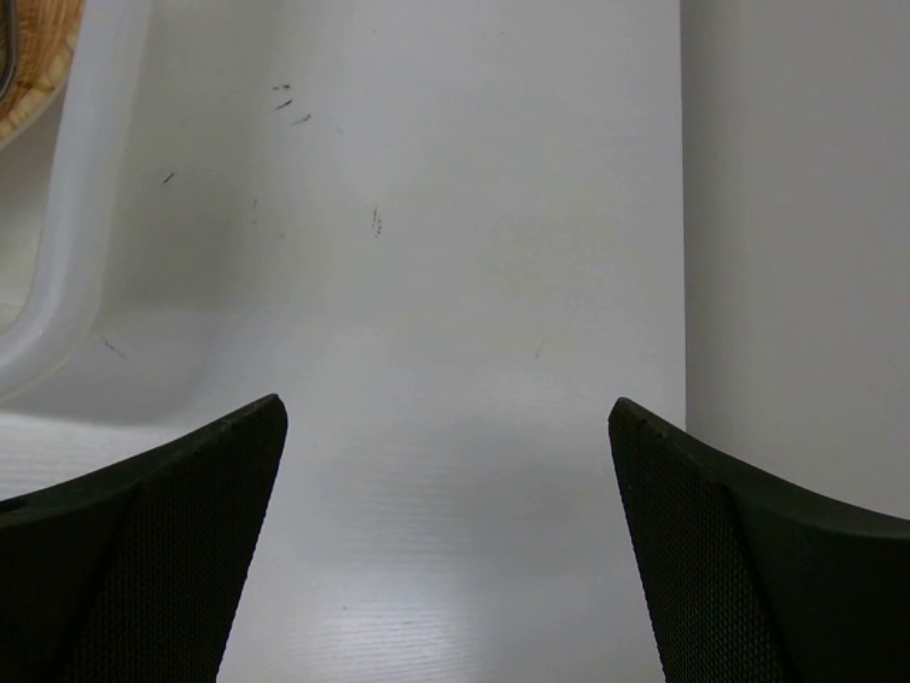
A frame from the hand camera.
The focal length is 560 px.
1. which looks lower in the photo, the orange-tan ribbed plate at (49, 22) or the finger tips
the finger tips
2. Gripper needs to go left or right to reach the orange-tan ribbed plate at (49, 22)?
left
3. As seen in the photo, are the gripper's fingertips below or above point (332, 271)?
below
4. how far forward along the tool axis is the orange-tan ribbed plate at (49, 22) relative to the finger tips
approx. 8.4 inches
